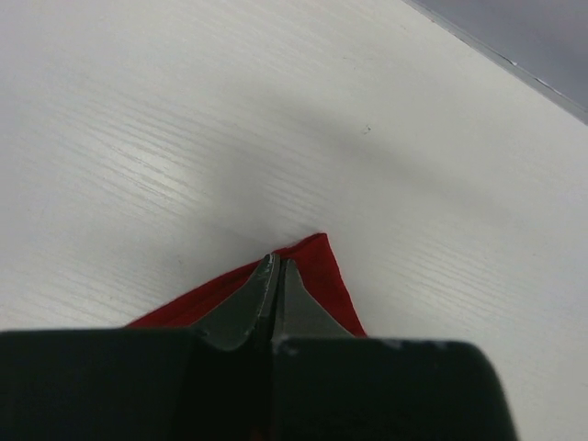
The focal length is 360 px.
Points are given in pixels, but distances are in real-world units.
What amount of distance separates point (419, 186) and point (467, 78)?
0.05 metres

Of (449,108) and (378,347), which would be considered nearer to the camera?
(378,347)

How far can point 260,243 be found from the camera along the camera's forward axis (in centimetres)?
15.3

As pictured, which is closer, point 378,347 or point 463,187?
point 378,347

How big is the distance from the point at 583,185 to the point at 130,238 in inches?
8.42

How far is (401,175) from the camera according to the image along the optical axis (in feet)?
0.53

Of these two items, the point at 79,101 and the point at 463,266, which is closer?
the point at 79,101

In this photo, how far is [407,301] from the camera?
16.8 centimetres

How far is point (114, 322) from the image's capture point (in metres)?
0.15

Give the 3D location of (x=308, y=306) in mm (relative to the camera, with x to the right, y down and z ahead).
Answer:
(4, 21, 93)

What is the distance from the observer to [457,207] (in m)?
0.17

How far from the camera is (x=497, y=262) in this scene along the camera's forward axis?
0.17 m

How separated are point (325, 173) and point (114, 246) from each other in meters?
0.09

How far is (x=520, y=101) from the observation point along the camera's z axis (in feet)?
0.55

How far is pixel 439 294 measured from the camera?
17.1 centimetres

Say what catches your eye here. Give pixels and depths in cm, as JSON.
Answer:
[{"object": "bare table", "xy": [184, 110], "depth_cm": 14.1}, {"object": "shirt", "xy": [323, 262], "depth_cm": 15.7}]

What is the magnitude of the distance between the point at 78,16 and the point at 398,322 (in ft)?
0.59

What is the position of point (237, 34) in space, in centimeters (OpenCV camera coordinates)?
(-2.1, -7.5, 14.1)
